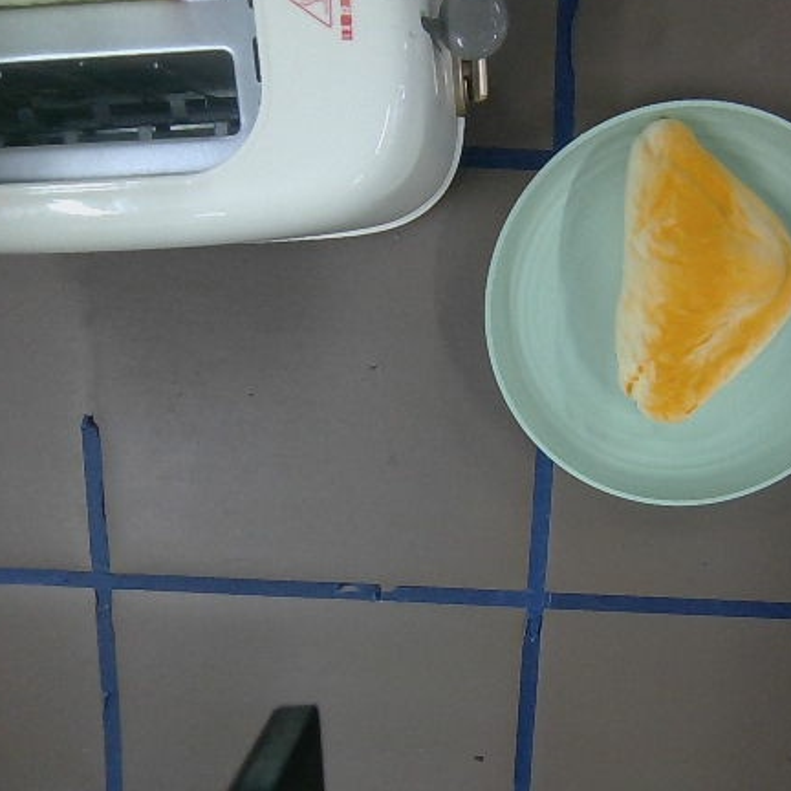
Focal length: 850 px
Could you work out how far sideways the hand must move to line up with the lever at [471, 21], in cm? left: 2.6 cm
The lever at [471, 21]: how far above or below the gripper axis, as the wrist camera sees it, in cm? up: 17.4 cm
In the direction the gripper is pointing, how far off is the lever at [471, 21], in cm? 14.5 cm
